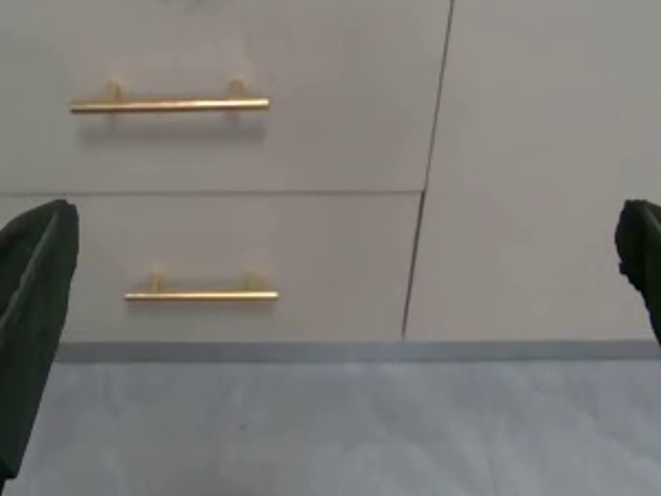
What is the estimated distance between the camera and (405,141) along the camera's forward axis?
2.049 ft

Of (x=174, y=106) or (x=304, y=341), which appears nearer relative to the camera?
(x=174, y=106)

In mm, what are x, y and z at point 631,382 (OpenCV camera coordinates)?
(351, 157, 859)

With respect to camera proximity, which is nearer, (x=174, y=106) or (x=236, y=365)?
(x=174, y=106)

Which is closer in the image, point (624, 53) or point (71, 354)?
point (624, 53)

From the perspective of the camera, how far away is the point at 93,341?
2.720ft

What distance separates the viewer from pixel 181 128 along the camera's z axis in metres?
0.600

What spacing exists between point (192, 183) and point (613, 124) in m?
0.370

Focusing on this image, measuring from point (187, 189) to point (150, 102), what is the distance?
0.358 ft

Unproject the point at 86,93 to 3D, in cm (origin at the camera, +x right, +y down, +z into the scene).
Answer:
(-19.5, -12.5, 57.0)

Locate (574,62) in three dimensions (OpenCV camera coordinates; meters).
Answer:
(0.193, -0.147, 0.574)

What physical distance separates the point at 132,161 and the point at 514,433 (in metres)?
0.499

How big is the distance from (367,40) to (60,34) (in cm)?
23.1

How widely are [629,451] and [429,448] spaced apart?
218 millimetres

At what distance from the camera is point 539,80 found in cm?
58.5

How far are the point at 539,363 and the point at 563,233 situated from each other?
207 millimetres

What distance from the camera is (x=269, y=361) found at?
84.2 cm

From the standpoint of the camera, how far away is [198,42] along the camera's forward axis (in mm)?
540

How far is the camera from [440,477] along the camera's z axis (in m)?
0.758

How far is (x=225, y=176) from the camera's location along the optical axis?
25.34 inches

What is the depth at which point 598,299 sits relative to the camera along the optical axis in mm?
821
